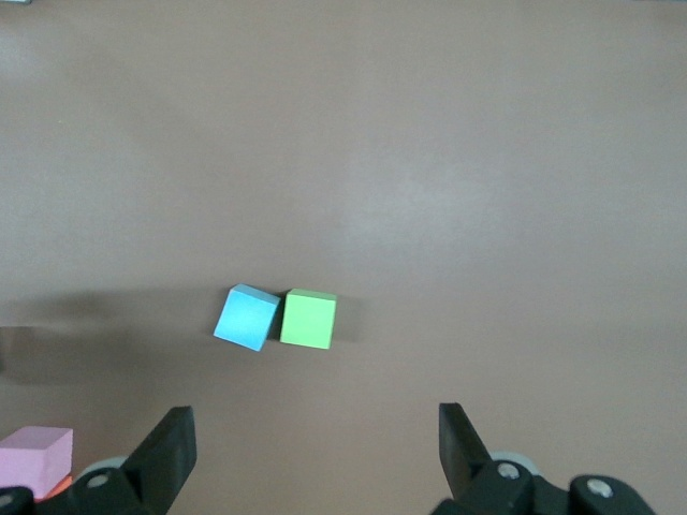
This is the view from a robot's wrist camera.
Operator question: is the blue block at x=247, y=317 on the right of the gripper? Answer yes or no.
No.

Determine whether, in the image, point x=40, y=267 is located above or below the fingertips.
Above.

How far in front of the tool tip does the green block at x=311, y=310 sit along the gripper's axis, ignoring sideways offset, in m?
About 0.339 meters.

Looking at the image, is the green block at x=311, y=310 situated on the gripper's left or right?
Left.

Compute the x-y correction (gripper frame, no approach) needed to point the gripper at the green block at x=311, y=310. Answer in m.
0.027 meters left, 0.042 meters down.

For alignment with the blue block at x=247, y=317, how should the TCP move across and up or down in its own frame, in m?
0.105 meters left, 0.050 meters down.

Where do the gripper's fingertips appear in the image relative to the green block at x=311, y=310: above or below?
Below.

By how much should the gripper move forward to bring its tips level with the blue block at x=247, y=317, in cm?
About 33.7 centimeters.

